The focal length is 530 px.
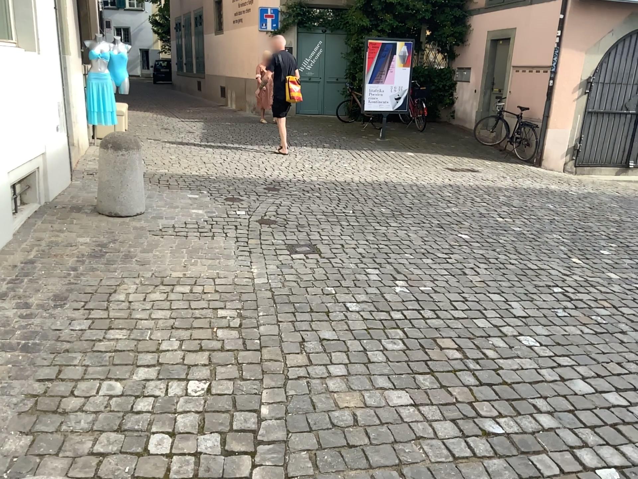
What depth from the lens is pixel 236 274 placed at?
3.54 m

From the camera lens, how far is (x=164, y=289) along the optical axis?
3.21m

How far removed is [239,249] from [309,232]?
31.8 inches

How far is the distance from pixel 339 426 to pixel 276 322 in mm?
912

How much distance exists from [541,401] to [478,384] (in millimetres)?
278

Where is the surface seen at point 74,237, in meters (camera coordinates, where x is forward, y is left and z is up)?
(3.94, 1.78, 0.02)

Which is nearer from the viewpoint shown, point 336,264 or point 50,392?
point 50,392

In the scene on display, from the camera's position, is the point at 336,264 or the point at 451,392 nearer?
the point at 451,392

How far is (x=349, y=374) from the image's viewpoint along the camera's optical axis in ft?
8.15

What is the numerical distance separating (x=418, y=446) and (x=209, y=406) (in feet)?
2.80

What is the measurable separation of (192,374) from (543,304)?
93.6 inches

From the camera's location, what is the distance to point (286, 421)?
6.98 feet

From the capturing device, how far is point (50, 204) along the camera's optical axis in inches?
183

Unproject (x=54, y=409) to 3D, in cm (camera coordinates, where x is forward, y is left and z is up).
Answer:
(207, 101, -66)

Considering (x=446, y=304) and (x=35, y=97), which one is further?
(x=35, y=97)

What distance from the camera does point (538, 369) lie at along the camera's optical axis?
269 cm

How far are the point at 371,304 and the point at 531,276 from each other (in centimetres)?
152

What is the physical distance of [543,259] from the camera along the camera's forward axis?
4500 mm

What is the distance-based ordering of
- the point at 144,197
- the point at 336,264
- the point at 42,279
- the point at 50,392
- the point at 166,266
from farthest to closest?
the point at 144,197 → the point at 336,264 → the point at 166,266 → the point at 42,279 → the point at 50,392

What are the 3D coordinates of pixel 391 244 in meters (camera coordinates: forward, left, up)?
(4.47, -0.65, -0.04)

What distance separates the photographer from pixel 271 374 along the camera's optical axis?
2.44m

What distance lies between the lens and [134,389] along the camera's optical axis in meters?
2.24

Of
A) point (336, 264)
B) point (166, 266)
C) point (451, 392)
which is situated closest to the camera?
point (451, 392)
